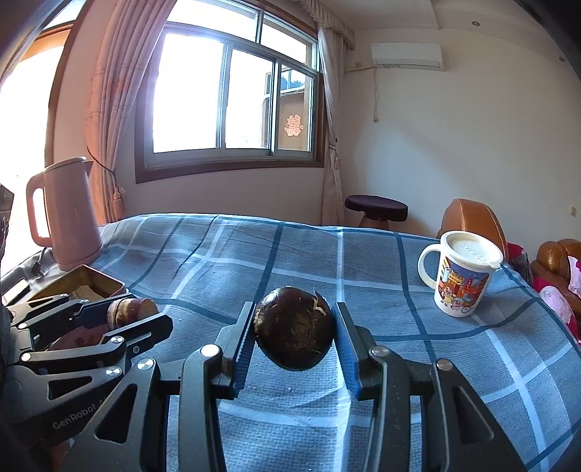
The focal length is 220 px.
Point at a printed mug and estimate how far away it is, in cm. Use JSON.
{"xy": [468, 257], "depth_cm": 21.4}
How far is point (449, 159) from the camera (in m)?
1.670
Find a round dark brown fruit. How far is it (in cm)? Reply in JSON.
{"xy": [293, 323], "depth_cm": 9.9}
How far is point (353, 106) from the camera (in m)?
2.093
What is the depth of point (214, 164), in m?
1.305
